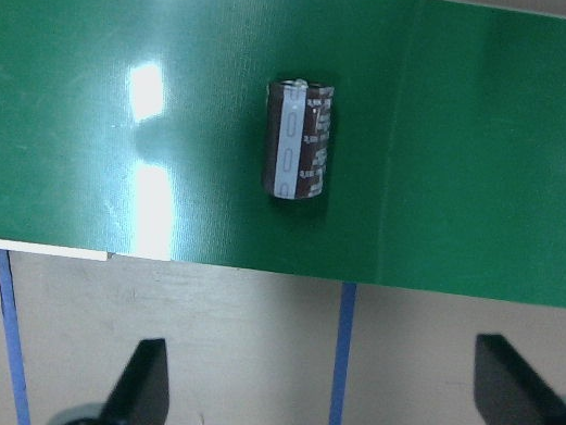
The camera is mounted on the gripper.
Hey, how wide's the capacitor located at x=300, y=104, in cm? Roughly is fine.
Somewhere near 3 cm.
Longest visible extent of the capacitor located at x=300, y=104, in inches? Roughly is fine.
Maybe 2 in.
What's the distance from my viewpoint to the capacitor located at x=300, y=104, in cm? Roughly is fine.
23 cm.
